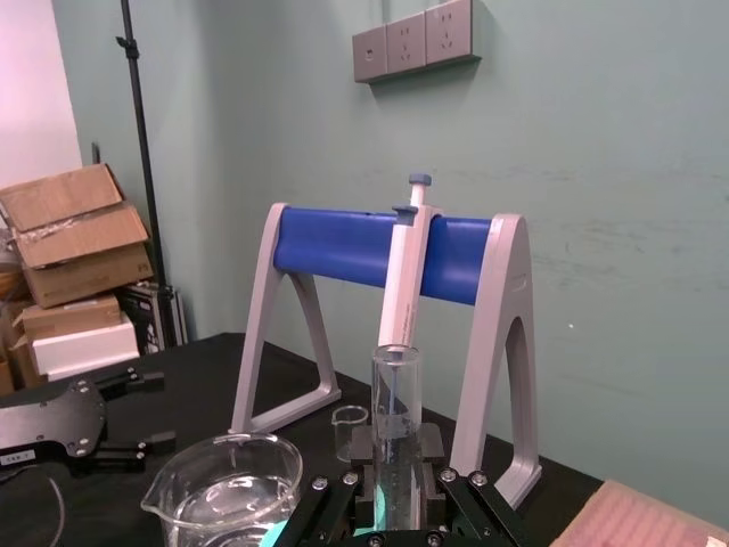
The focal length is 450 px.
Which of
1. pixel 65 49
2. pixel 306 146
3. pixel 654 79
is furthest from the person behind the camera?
pixel 65 49

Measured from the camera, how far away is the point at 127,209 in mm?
1717

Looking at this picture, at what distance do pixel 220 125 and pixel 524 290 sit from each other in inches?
47.55

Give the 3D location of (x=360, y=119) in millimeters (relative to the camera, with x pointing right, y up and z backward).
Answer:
(-18, 340, -941)

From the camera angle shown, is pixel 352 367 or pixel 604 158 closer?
pixel 604 158

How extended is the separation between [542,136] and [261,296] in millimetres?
495

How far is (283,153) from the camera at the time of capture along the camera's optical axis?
1.140 m

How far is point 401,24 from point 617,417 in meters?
0.750

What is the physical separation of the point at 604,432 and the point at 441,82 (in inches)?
25.65

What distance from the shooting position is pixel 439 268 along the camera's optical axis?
37.6cm

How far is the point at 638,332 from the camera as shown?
2.135ft

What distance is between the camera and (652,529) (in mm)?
320

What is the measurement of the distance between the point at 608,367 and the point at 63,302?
1.781 m

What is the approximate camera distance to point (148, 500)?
0.268 meters

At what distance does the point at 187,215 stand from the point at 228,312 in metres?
0.385

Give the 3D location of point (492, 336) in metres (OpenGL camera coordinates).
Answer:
(0.091, -0.041, -0.330)

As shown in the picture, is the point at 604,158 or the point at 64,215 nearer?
the point at 604,158

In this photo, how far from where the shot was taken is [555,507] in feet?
1.360

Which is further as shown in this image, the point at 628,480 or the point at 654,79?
the point at 628,480

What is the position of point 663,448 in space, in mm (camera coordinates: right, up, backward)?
(436, -248, -657)

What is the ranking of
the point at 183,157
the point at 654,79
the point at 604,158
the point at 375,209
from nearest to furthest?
1. the point at 654,79
2. the point at 604,158
3. the point at 375,209
4. the point at 183,157

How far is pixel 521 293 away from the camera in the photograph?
0.354m

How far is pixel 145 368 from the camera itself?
750 mm
